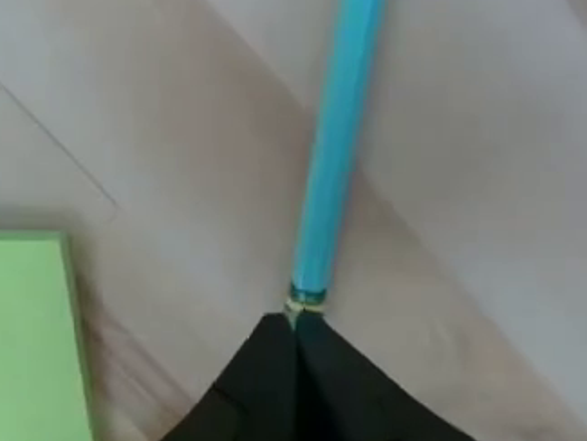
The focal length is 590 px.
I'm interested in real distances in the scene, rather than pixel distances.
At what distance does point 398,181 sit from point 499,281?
0.028m

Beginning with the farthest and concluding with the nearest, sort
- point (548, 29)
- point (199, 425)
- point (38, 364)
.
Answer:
point (38, 364) > point (548, 29) > point (199, 425)

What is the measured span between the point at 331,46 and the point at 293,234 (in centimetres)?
3.7

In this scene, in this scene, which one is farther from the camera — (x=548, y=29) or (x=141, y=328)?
(x=141, y=328)

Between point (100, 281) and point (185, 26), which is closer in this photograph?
point (185, 26)

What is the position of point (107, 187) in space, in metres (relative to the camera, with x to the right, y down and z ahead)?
(-0.039, -0.007, 0.120)

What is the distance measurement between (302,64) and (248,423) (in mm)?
67

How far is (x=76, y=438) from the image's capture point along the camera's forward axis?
13.6cm

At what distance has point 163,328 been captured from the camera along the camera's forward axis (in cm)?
13.1

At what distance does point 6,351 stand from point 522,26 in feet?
0.399

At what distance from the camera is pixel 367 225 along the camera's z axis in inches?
4.60

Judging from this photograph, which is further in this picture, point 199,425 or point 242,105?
point 242,105

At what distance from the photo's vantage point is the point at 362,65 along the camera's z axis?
0.106 m

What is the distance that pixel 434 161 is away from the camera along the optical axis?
0.111 metres

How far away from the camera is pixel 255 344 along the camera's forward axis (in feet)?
0.292

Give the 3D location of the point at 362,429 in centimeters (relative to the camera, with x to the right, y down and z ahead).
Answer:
(0.7, 2.3, 6.5)

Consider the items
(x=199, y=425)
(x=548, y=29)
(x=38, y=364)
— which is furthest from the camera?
(x=38, y=364)

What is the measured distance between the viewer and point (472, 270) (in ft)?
0.387

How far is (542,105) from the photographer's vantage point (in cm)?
10.6

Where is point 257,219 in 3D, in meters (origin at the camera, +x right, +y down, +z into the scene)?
(-0.008, 0.000, 0.119)

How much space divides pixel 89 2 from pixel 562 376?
0.118 m

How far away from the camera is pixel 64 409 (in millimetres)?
133

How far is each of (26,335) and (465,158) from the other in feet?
0.325
